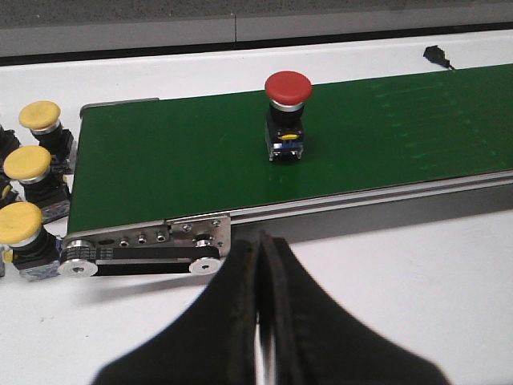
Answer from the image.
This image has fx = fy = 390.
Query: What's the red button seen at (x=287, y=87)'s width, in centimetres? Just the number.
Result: 3.6
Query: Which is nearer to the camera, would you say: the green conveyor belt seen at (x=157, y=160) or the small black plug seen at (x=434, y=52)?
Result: green conveyor belt
